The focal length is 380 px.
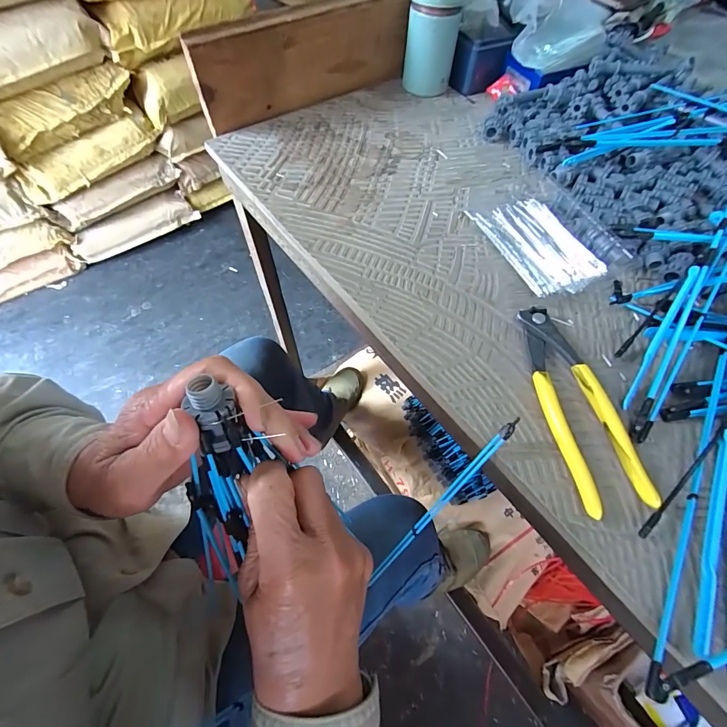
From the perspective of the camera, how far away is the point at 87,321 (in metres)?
1.216

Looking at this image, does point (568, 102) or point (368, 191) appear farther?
point (568, 102)

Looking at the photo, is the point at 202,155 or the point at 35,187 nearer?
the point at 35,187

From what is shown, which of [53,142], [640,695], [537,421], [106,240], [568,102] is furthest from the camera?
[106,240]

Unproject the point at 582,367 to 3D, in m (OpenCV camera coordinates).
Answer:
(0.170, 0.003, 0.295)

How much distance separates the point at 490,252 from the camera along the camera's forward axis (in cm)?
37.6

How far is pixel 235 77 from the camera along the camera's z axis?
1.398 ft

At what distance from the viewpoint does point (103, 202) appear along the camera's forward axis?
1203mm

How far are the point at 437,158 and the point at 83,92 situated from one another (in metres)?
1.128

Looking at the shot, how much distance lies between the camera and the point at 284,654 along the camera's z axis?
0.588 feet

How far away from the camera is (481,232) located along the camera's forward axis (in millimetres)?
386

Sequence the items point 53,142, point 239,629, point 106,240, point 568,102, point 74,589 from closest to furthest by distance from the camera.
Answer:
point 74,589
point 239,629
point 568,102
point 53,142
point 106,240

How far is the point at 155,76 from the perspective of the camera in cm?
108.1

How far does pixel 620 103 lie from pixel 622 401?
398 mm

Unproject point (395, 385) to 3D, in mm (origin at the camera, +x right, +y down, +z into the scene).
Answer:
(76, 52, 917)

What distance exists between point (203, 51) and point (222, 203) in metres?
1.163

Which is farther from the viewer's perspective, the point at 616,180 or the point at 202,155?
the point at 202,155

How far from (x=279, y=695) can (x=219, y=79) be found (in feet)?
1.785

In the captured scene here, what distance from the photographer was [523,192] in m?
0.426

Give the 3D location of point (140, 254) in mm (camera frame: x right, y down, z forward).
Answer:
(-793, -389, 1355)

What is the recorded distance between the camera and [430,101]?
1.718 feet

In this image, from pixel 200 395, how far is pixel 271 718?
157 millimetres

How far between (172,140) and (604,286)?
134.0 centimetres
